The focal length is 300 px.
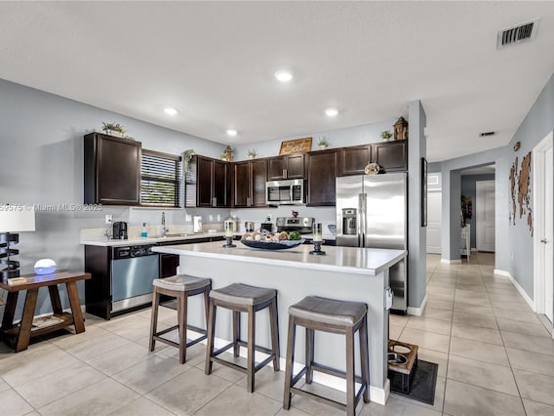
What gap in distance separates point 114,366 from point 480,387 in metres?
2.85

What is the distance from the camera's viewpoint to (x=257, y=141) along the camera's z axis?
578 centimetres

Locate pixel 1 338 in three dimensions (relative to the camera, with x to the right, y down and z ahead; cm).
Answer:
(-275, 130, 308)

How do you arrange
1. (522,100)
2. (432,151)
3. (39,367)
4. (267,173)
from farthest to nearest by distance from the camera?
1. (432,151)
2. (267,173)
3. (522,100)
4. (39,367)

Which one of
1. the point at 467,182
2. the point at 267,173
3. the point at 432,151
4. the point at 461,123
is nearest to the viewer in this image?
the point at 461,123

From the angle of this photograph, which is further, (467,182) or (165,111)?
(467,182)

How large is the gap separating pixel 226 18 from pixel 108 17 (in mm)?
853

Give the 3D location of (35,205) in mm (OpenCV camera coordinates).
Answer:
(-2751, -29, 3499)

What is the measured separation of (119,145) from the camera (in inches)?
157

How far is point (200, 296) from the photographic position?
9.46 ft

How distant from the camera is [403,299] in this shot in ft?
11.8

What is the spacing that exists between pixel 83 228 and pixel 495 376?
4.63m

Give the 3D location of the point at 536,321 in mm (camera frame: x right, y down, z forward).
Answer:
(3070, 1340, 3352)

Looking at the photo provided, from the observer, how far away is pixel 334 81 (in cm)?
312

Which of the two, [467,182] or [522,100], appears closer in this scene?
[522,100]

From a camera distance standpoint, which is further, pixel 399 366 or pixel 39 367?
pixel 39 367

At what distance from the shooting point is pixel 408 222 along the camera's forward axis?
12.2 ft

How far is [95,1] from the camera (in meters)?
2.04

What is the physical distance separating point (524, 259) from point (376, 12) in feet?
14.5

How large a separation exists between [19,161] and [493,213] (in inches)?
432

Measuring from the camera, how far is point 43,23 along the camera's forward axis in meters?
2.30

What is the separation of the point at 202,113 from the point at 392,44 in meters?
2.71

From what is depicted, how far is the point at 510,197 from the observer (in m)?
5.37
